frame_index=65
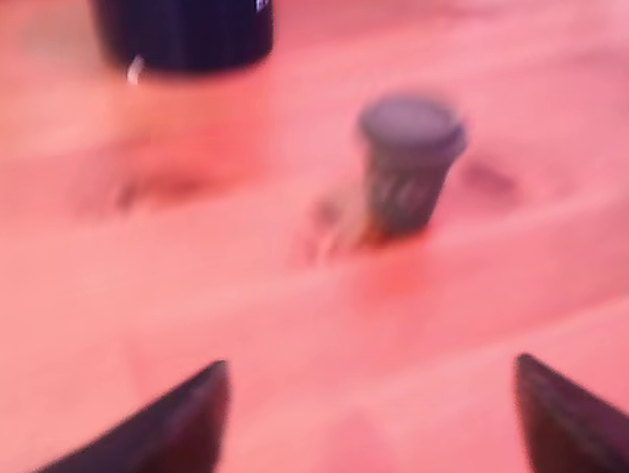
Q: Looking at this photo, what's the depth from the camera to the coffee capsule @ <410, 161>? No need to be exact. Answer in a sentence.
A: Judging by eye, the coffee capsule @ <410, 161> is 20 centimetres from the camera.
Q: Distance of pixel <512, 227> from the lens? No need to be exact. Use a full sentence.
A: The distance from the camera to pixel <512, 227> comes out to 23 centimetres.
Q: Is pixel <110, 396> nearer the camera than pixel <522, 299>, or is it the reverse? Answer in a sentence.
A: Comparing pixel <110, 396> and pixel <522, 299>, the smaller distance from the camera belongs to pixel <110, 396>.
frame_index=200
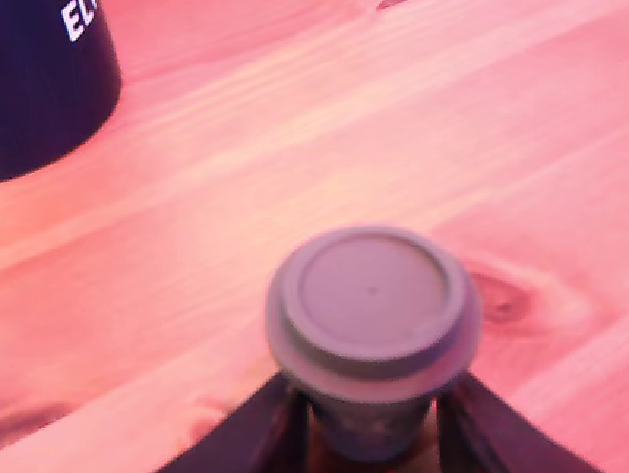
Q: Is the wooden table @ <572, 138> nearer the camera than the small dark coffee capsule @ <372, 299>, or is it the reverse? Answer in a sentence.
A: Between the wooden table @ <572, 138> and the small dark coffee capsule @ <372, 299>, the one that comes first in depth is the small dark coffee capsule.
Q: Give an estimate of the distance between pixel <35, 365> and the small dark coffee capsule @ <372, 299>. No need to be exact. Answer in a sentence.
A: As the crow flies, pixel <35, 365> to the small dark coffee capsule @ <372, 299> is 8 centimetres.
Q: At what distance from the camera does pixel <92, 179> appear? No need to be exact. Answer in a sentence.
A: Seen from the camera, pixel <92, 179> lies at a depth of 19 centimetres.
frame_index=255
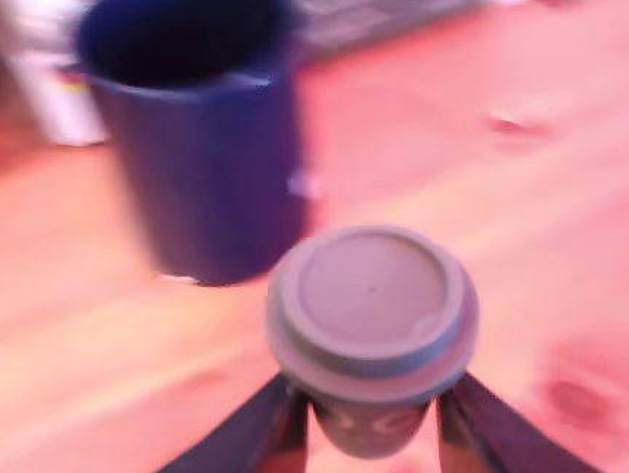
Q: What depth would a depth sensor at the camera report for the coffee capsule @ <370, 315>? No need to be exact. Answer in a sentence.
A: Looking through the camera, the coffee capsule @ <370, 315> is about 11 centimetres away.
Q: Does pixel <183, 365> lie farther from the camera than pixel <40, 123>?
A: No.
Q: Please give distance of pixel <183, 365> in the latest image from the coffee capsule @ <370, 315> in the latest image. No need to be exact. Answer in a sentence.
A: The actual distance between pixel <183, 365> in the latest image and the coffee capsule @ <370, 315> in the latest image is close to 16 centimetres.
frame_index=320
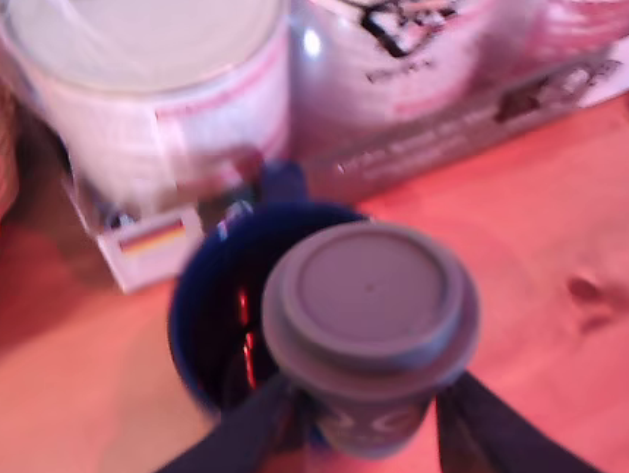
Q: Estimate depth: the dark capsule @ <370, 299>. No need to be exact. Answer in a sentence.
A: Measured from the camera, the dark capsule @ <370, 299> is 11 centimetres away.
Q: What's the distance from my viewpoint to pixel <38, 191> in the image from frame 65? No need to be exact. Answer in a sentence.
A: Pixel <38, 191> in the image from frame 65 is at a depth of 24 centimetres.
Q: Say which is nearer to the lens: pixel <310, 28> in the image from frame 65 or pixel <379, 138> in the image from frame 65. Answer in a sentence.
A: When pixel <310, 28> in the image from frame 65 and pixel <379, 138> in the image from frame 65 are compared by distance to the camera, the closer is pixel <379, 138> in the image from frame 65.
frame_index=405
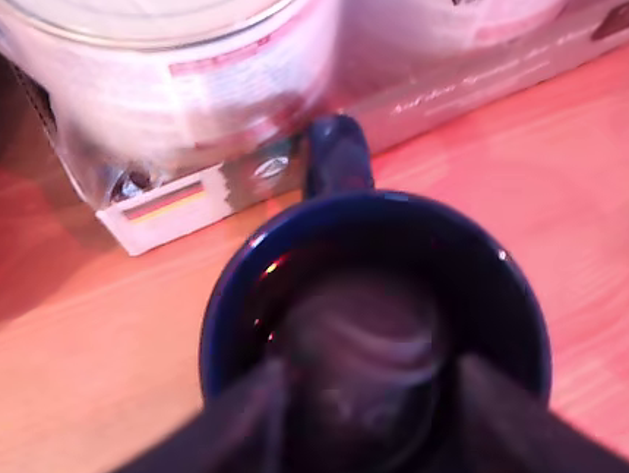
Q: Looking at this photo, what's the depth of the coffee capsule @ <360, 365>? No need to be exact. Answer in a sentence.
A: Seen from the camera, the coffee capsule @ <360, 365> lies at a depth of 17 centimetres.
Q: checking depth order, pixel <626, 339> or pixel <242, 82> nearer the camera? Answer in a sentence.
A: Of pixel <626, 339> and pixel <242, 82>, the camera is closer to pixel <242, 82>.
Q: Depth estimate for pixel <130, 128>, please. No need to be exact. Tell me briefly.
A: The distance between the lens and pixel <130, 128> is 18 centimetres.
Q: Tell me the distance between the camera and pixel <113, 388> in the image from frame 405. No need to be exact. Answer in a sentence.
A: Judging by eye, pixel <113, 388> in the image from frame 405 is 24 centimetres from the camera.
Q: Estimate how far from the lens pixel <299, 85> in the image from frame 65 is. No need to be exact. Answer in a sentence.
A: The distance between the lens and pixel <299, 85> in the image from frame 65 is 30 centimetres.
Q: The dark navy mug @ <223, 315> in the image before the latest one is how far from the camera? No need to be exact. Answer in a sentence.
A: The depth at the dark navy mug @ <223, 315> in the image before the latest one is 25 centimetres.
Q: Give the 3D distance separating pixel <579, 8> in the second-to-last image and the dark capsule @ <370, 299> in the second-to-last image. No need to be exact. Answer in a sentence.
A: The 3D distance between pixel <579, 8> in the second-to-last image and the dark capsule @ <370, 299> in the second-to-last image comes to 24 centimetres.
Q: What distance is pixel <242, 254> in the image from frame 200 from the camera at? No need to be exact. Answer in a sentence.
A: Pixel <242, 254> in the image from frame 200 has a depth from the camera of 17 centimetres.
